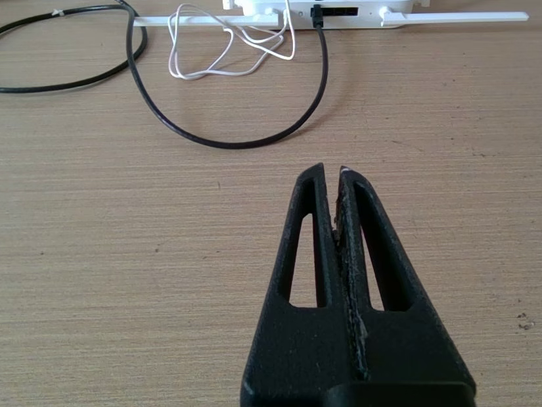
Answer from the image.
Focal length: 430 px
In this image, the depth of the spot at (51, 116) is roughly 42 cm.
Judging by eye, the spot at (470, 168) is 35 cm from the camera.
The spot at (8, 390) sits 26 cm from the camera.
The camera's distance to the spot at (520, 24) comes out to 49 cm.
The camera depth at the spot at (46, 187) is 36 cm.
